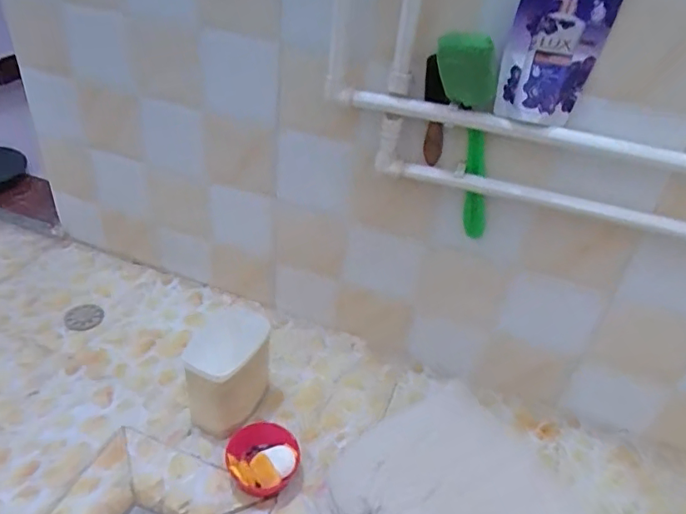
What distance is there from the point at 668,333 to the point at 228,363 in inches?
27.14

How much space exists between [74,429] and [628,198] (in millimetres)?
945

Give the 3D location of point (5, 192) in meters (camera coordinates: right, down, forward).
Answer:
(-0.854, -0.163, 1.333)

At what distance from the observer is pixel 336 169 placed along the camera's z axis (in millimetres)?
963

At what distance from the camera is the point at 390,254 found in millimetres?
1042

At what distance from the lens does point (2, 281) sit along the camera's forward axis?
3.745ft

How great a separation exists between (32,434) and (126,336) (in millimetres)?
239

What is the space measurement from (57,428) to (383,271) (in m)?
0.646

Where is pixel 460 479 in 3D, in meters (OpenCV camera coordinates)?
(0.171, 0.325, 0.822)

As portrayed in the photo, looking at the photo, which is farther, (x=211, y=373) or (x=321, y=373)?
(x=321, y=373)

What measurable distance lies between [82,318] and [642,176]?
101.2 cm

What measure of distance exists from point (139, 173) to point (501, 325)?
0.800 m

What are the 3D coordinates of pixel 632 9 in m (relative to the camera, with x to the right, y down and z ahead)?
(0.337, -0.289, 0.651)

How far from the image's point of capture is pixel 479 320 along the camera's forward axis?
1.018 metres

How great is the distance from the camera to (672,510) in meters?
0.907

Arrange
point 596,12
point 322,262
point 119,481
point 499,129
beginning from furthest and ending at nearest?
point 322,262
point 119,481
point 499,129
point 596,12

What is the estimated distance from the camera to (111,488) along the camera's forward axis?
0.841 meters

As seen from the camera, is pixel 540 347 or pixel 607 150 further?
pixel 540 347

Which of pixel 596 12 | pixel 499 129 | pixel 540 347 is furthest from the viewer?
pixel 540 347

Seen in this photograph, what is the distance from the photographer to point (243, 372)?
878 mm

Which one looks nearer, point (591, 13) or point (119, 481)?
point (591, 13)

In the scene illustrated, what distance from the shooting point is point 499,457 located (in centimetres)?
87.1

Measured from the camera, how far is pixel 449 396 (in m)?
0.974
